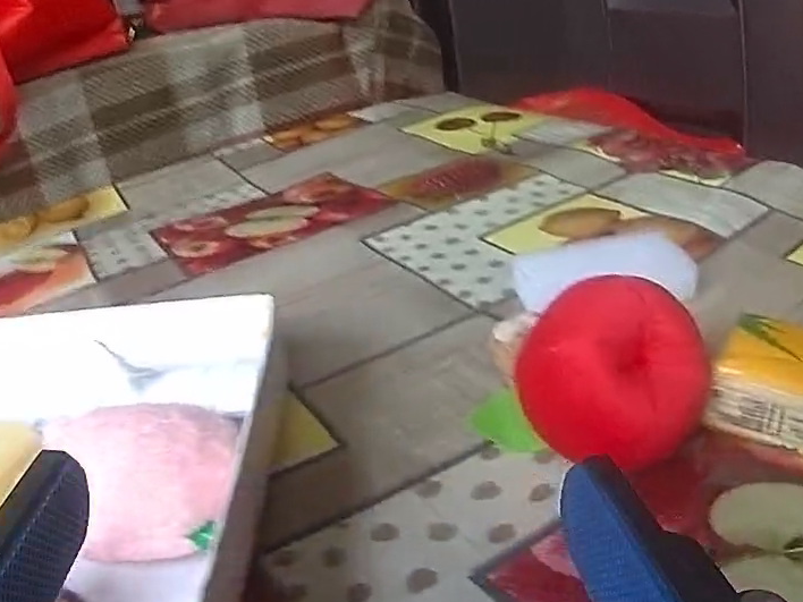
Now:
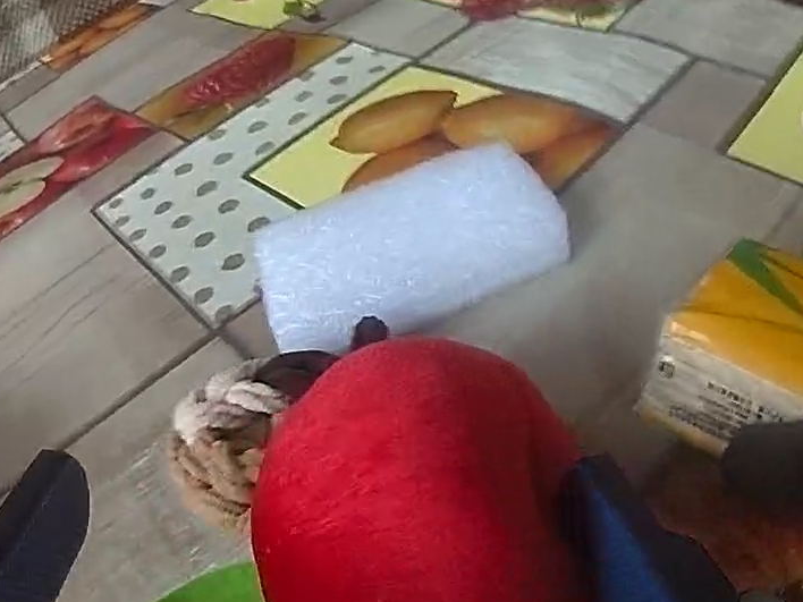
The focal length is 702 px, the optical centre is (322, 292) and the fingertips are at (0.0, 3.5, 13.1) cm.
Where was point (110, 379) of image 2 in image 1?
[407, 326]
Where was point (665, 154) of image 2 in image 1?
[750, 256]
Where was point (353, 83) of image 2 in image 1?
[548, 197]
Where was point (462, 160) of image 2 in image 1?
[639, 237]
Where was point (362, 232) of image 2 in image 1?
[588, 258]
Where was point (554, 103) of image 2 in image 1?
[684, 223]
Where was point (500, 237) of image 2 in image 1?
[663, 275]
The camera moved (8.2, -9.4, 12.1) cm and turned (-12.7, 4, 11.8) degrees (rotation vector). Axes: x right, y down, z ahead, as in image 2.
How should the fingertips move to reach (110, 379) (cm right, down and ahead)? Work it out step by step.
Same point in image 1: (407, 326)
Lens distortion: small
With the camera's turn undone = (407, 326) rotated by (12.7, -4, -11.8) degrees = (348, 157)
Shift in x = 348 - 110 = 238 px
Pixels from centre = 348 - 322 = 26 px
Depth = (focal length · move right - pixels from centre · move ahead) / shift = (702 · 8.2 - 26 · 12.1) / 238 = (5756.4 - 314.6) / 238 = 5441.8 / 238 = 22.9 cm
Right of the camera ≈ -7.2 cm
Down from the camera ≈ 3.0 cm
From the fingertips = (right, down, depth) - fingertips = (-7.2, 3.0, 22.9) - (0.0, 3.5, 13.1) = (-7.2, -0.5, 9.8) cm
Between the fingers? no
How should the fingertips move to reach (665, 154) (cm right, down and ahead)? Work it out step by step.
Same point in image 1: (750, 256)
Lens distortion: too large to triangulate
Estimated depth ≈ 21.4 cm
Right of the camera ≈ 11.6 cm
Down from the camera ≈ -4.6 cm
From the fingertips = (right, down, depth) - fingertips = (11.6, -4.6, 21.4) - (0.0, 3.5, 13.1) = (11.6, -8.1, 8.3) cm
Between the fingers? no
